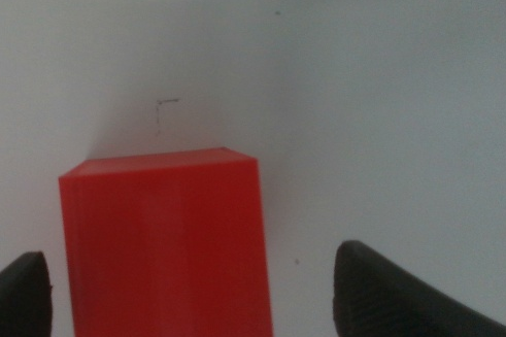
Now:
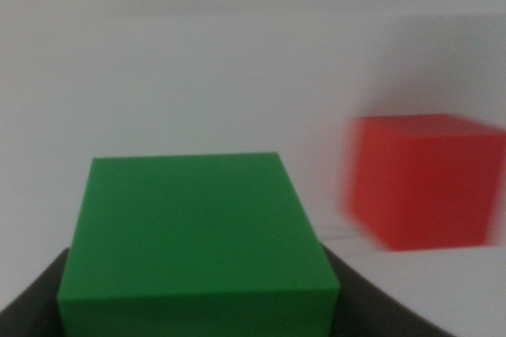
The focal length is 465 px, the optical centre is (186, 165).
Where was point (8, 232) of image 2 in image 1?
out of view
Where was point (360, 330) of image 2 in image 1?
on the gripper
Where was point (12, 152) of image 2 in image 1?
out of view
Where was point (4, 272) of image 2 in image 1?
out of view
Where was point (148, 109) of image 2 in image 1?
out of view
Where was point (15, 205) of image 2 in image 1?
out of view
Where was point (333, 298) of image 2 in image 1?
on the gripper
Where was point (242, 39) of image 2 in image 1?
out of view
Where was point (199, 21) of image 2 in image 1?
out of view
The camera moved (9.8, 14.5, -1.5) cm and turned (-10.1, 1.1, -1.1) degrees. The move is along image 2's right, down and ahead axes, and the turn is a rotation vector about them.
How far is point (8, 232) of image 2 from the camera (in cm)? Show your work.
In image 1: out of view, so can't triangulate
Estimated depth ≈ 23.6 cm
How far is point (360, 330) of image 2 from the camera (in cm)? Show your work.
In image 1: it moves with the camera, so can't triangulate
Estimated depth ≈ 8.0 cm
